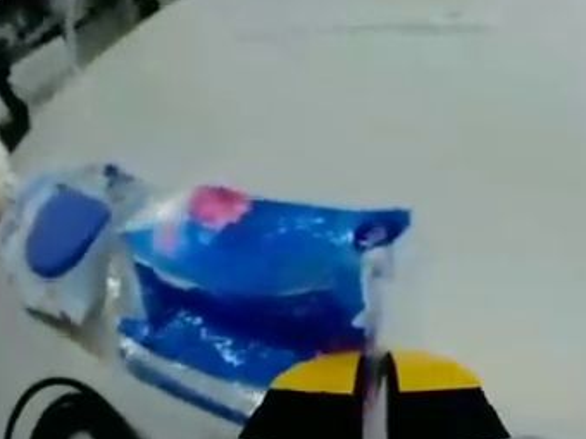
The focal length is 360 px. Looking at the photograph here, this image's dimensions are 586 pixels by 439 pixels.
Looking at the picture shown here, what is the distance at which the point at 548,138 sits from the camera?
0.567ft

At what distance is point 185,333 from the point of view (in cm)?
16.1

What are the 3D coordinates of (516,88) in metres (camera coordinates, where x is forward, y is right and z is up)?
(0.208, 0.153, 0.091)

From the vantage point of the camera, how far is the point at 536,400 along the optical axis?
0.101 meters

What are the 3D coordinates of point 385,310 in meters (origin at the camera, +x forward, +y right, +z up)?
(0.148, 0.038, -0.039)

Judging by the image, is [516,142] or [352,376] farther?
[516,142]

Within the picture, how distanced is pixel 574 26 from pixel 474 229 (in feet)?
0.924

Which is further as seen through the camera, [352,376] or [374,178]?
[374,178]

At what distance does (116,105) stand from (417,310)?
422mm

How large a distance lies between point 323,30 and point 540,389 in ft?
1.237

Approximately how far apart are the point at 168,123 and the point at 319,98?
0.488 feet

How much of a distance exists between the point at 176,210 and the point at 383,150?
0.122 metres

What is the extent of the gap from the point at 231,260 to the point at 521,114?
0.192 m

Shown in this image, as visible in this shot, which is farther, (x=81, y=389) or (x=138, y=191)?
(x=138, y=191)

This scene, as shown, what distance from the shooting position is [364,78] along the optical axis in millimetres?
268

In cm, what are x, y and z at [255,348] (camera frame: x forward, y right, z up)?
(14.9, -1.7, -5.5)

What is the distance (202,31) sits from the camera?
0.497m

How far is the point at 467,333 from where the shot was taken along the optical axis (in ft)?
0.423

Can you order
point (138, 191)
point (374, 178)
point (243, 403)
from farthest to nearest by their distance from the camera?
point (138, 191)
point (374, 178)
point (243, 403)

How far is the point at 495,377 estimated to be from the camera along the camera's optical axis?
113 millimetres

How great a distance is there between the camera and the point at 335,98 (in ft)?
0.854

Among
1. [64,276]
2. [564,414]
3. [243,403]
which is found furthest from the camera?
[64,276]

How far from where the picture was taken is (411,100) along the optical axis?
0.232 m
